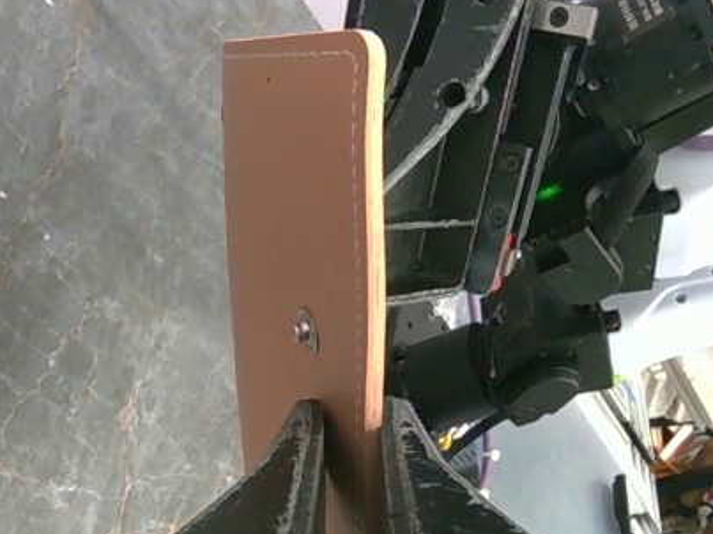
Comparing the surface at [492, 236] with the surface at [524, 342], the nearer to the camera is the surface at [492, 236].
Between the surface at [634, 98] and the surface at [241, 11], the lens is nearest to the surface at [634, 98].
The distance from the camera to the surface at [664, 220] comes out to 36 cm.
